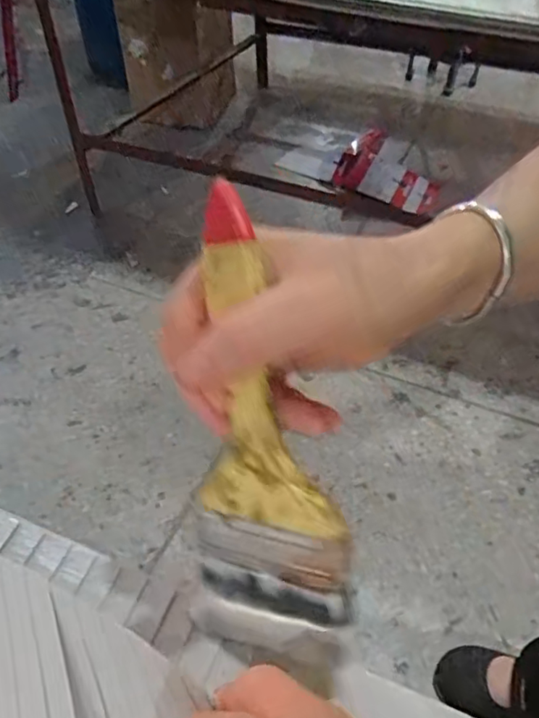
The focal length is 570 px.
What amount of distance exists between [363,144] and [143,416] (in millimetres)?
1349

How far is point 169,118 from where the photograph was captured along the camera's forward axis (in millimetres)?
2358

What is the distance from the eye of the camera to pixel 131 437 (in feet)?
4.221

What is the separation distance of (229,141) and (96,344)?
4.040ft

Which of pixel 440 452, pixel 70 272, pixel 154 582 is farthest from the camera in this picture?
pixel 70 272

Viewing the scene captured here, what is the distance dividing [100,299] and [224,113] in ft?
4.461

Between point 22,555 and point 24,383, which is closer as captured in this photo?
point 22,555

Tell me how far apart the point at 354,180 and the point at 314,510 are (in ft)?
6.156

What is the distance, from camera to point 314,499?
8.77 inches

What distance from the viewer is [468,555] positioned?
1.084 meters

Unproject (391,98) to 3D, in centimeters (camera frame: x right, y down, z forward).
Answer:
(56.3, -120.4, 263.1)

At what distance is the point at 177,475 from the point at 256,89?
6.609 feet

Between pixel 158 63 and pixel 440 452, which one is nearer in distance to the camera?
pixel 440 452

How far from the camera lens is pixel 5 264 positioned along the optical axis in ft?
5.625

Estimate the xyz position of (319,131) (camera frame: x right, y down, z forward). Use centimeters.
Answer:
(21.4, -96.9, 242.7)

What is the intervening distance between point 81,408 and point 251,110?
1.738 meters

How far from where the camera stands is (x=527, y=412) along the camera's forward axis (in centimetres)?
132.1

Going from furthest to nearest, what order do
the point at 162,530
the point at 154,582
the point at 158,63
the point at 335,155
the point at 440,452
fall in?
the point at 158,63
the point at 335,155
the point at 440,452
the point at 162,530
the point at 154,582

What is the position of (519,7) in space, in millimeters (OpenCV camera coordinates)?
(514, -722, 1171)

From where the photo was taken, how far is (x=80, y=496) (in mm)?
1159

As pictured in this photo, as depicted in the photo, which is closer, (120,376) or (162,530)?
(162,530)

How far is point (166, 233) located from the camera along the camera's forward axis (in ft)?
5.756

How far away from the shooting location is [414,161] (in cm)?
208.0
